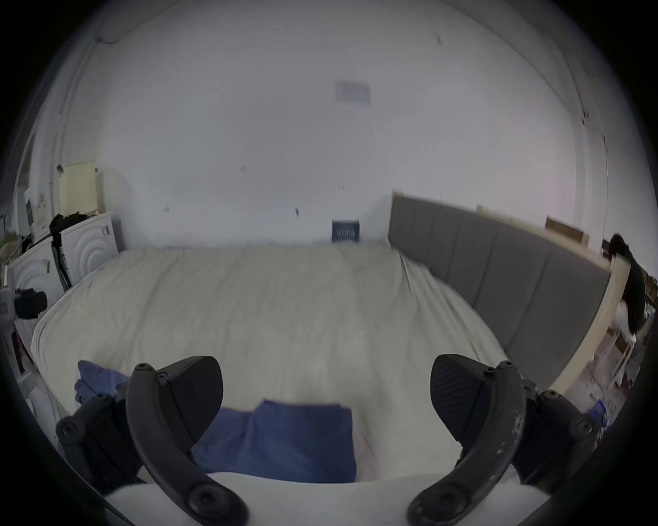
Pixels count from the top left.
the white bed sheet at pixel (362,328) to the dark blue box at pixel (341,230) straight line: 84.4 cm
